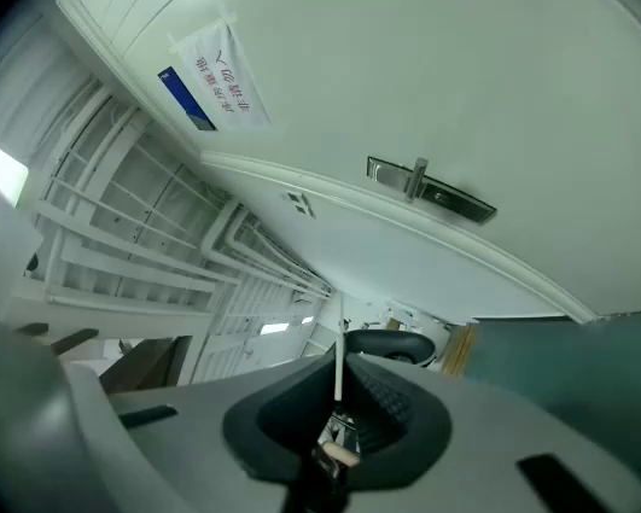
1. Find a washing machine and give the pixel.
I'd need a view that shows the washing machine, and this one doesn't.
